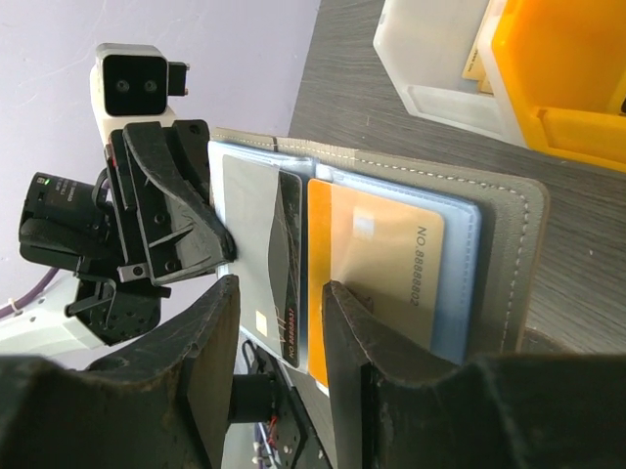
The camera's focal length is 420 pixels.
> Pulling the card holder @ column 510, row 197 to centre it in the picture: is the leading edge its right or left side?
Left.
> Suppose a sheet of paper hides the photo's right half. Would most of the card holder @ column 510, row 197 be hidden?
Yes.
